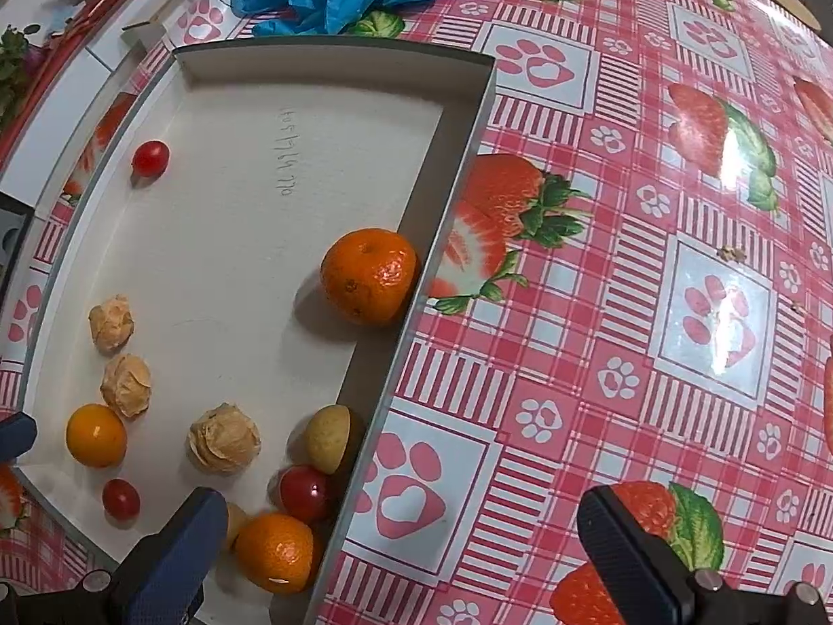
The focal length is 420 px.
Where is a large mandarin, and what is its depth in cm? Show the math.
Location: (368, 275)
Edge pixels: (348, 319), (386, 230)
Apparent span = √((386 - 348)² + (319 - 230)²) = 97 px
Real span ≈ 3.7 cm
Depth = focal length × real span / apparent span = 420 × 3.7 / 97 = 16.0 cm
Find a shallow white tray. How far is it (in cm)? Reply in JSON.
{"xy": [222, 85], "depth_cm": 21.1}
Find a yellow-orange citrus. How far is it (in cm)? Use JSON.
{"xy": [95, 435], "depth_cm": 16.8}
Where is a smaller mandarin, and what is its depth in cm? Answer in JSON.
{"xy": [275, 553], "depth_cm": 14.5}
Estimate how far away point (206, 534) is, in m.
0.094
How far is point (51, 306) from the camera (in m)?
0.183
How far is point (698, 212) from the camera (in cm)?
16.7
